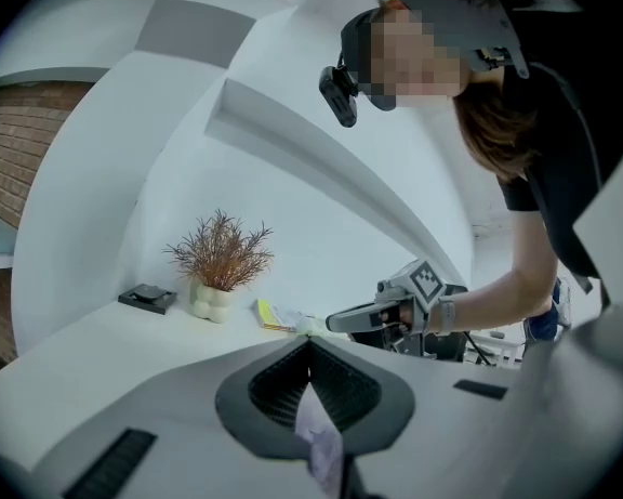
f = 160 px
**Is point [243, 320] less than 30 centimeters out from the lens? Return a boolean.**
False

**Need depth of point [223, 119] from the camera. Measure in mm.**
About 508 millimeters

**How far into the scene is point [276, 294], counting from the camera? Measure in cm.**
About 62.3 centimeters

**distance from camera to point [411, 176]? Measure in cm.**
About 97.4 centimeters

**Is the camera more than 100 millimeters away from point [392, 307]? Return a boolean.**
True

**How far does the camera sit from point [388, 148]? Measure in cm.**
About 83.0 centimeters

